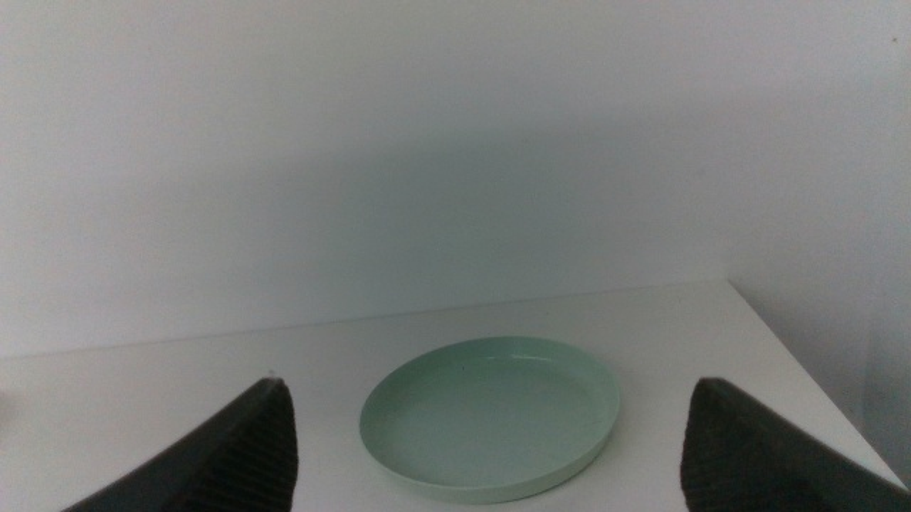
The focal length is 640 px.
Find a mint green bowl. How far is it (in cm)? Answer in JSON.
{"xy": [490, 417], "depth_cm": 47.2}
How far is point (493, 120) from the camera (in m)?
0.598
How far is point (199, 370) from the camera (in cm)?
61.2
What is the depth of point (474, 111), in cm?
59.6
